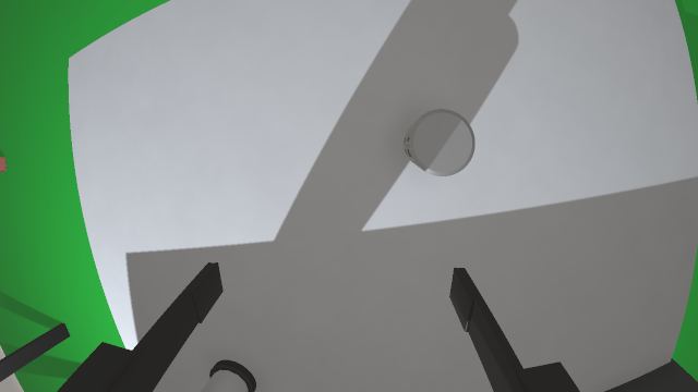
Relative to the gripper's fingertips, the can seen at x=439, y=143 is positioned 3.5 inches right, 1.6 inches up and 7.4 inches forward.
